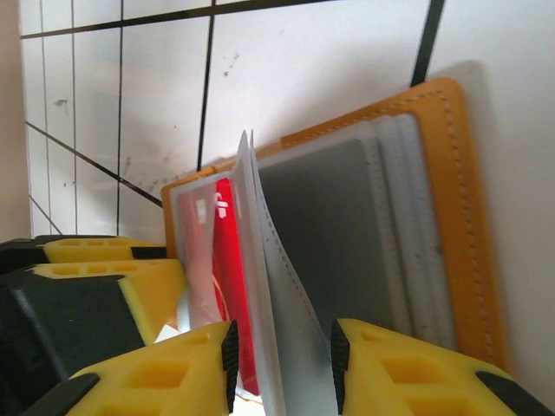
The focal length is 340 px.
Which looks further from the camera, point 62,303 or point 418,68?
point 62,303

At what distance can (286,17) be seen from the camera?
0.120m

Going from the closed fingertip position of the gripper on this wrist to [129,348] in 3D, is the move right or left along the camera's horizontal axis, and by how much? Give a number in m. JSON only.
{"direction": "left", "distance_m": 0.066}

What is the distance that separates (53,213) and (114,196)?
194mm

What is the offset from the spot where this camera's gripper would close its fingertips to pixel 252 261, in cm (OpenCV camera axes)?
(-1.0, -1.9, 1.3)

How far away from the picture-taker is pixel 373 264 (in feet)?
0.316

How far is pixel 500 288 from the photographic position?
82 millimetres

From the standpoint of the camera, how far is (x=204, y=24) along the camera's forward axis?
6.08 inches

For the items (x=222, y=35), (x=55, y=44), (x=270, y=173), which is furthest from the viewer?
(x=55, y=44)

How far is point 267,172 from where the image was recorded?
122 mm

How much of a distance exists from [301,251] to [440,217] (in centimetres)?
4.5

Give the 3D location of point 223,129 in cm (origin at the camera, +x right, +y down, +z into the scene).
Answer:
(-2.4, -3.6, 15.2)

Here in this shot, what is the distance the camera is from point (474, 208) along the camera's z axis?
8.2 cm

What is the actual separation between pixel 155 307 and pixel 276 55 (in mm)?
119

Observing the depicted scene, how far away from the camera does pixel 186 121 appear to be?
17.2 centimetres

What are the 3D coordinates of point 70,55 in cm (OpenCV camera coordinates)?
(-17.6, -13.4, 28.9)

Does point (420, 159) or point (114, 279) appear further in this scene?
point (114, 279)

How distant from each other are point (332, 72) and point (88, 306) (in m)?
0.127

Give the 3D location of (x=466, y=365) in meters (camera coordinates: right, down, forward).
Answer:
(0.036, 0.029, 0.064)

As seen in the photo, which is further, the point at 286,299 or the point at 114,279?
the point at 114,279

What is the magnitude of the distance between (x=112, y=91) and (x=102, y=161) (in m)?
0.056

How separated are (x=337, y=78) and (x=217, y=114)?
0.065 m

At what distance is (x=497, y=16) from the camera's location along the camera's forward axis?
0.254ft

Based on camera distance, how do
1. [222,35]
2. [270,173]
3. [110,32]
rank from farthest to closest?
1. [110,32]
2. [222,35]
3. [270,173]

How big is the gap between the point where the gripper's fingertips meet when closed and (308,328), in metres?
0.014

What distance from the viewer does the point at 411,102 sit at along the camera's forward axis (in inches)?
3.53

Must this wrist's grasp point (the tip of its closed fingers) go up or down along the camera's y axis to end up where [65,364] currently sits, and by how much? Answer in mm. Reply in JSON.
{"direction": "down", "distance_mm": 26}
